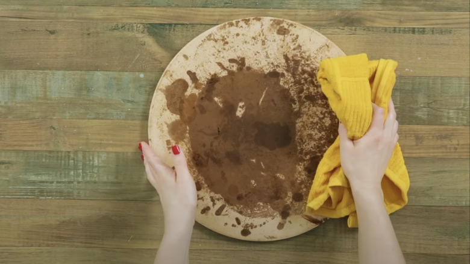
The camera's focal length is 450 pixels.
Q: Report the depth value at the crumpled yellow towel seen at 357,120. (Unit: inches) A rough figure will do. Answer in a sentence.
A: The camera is separated from the crumpled yellow towel seen at 357,120 by 28 inches.
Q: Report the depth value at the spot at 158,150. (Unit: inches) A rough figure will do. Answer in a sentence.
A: The camera is separated from the spot at 158,150 by 32 inches.
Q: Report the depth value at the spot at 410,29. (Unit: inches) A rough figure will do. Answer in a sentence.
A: The camera is separated from the spot at 410,29 by 33 inches.
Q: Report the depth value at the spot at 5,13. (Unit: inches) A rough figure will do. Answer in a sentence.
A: The camera is separated from the spot at 5,13 by 33 inches.
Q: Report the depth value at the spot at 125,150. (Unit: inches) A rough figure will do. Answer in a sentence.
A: The camera is separated from the spot at 125,150 by 33 inches.
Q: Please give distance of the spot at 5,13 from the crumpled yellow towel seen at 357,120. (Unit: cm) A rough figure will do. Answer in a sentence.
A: The spot at 5,13 and the crumpled yellow towel seen at 357,120 sit about 67 centimetres from each other.
